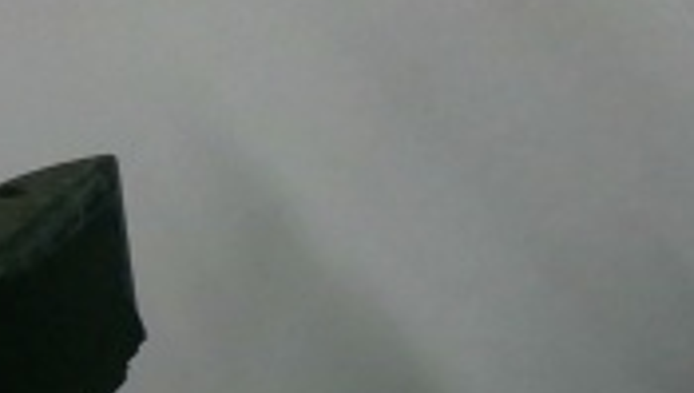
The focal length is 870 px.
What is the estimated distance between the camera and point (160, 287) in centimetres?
13.9

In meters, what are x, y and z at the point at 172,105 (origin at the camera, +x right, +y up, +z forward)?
(-0.028, 0.015, 0.147)

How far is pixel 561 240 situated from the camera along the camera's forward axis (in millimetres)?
131

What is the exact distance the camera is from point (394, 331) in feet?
0.433

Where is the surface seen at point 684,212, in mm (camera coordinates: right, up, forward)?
(53, -3, 129)

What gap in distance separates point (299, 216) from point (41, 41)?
55mm

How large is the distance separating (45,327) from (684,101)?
0.101 metres

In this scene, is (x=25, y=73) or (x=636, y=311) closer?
(x=636, y=311)

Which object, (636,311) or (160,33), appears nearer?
(636,311)

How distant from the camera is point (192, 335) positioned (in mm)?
137

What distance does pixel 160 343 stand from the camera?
5.40 inches

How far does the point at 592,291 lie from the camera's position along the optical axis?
0.129 metres

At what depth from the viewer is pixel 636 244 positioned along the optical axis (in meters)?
0.129

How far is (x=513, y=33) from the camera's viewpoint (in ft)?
0.462

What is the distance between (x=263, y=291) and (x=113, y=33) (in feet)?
0.171

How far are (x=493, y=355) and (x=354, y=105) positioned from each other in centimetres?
4.6

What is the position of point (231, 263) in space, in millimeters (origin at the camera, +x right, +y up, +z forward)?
(-17, -10, 138)

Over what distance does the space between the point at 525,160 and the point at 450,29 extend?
0.026 m

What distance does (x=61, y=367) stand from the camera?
80 mm

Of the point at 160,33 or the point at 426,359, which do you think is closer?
the point at 426,359
